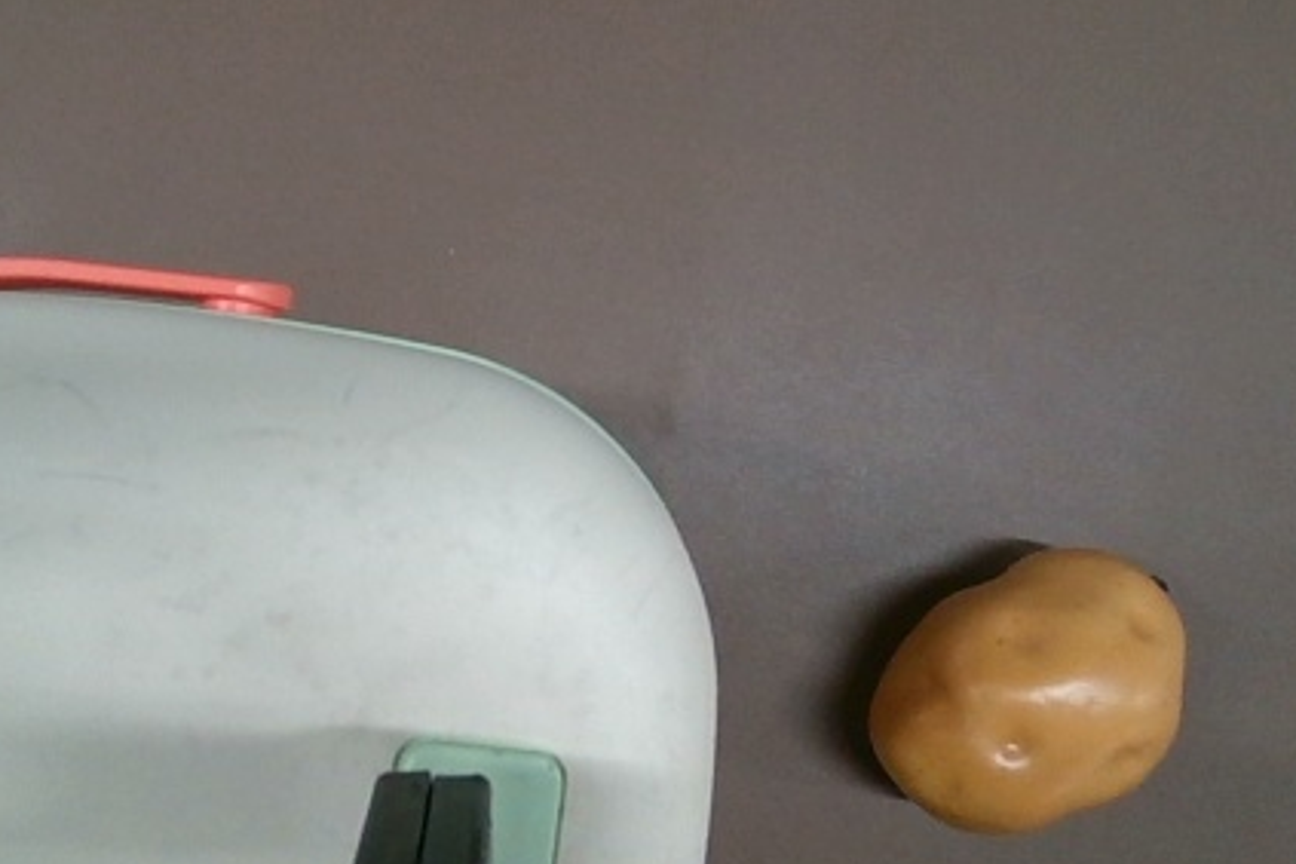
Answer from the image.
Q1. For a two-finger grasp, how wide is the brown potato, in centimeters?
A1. 8.9 centimeters

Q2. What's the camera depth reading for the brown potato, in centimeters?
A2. 30.9 centimeters

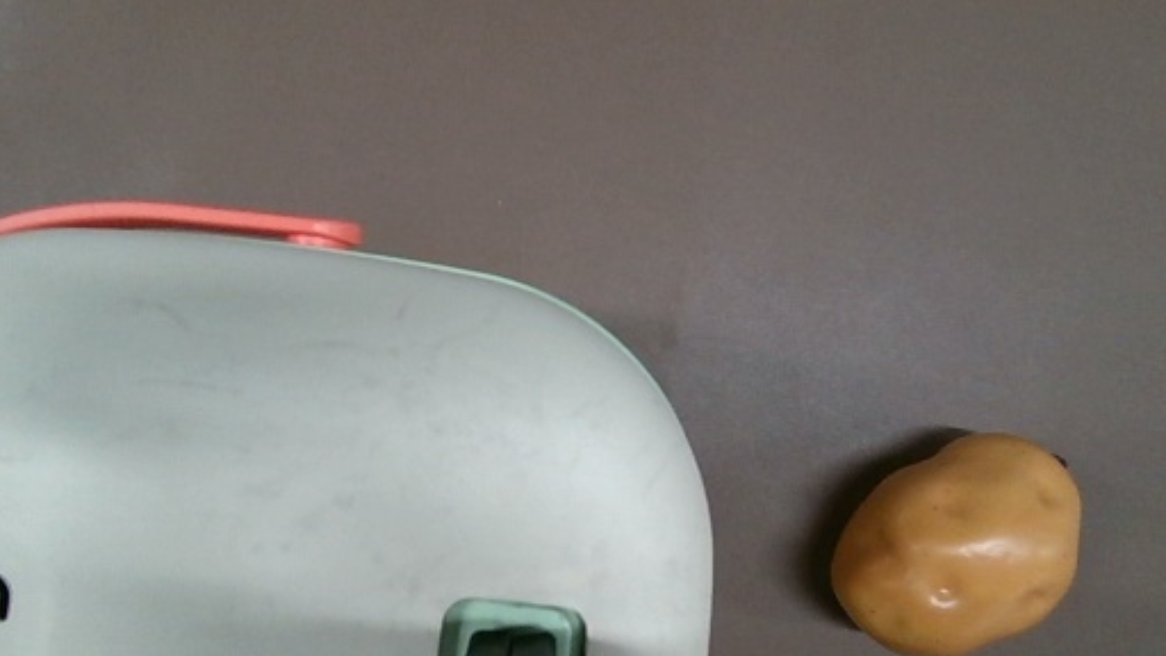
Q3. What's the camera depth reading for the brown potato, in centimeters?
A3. 29.0 centimeters

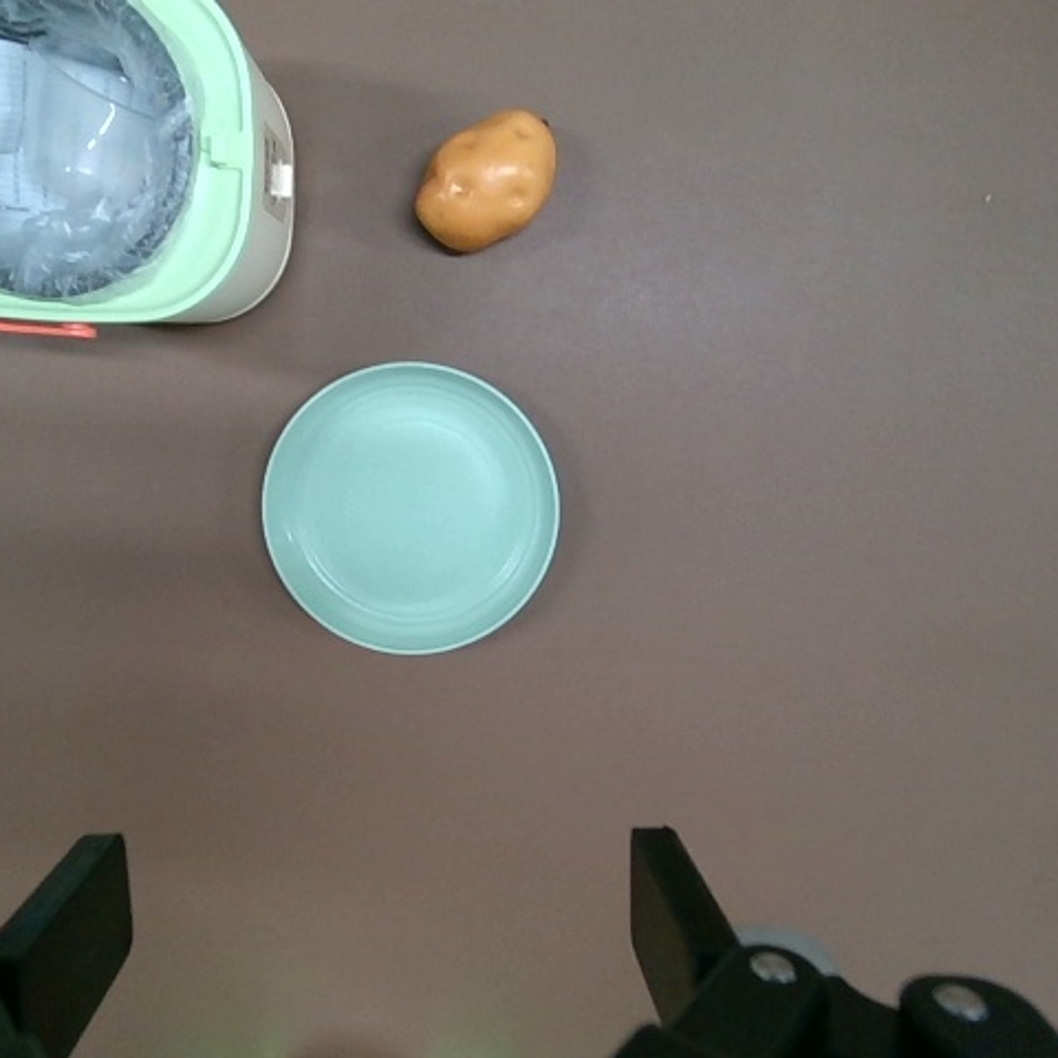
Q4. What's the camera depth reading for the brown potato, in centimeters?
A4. 49.3 centimeters

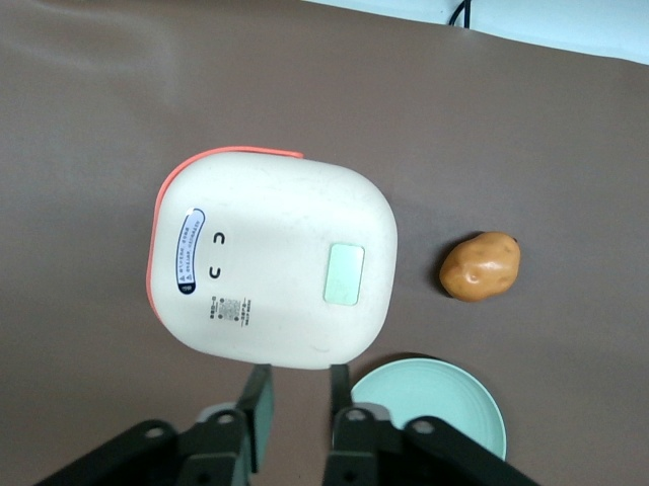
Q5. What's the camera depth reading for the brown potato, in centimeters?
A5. 41.1 centimeters

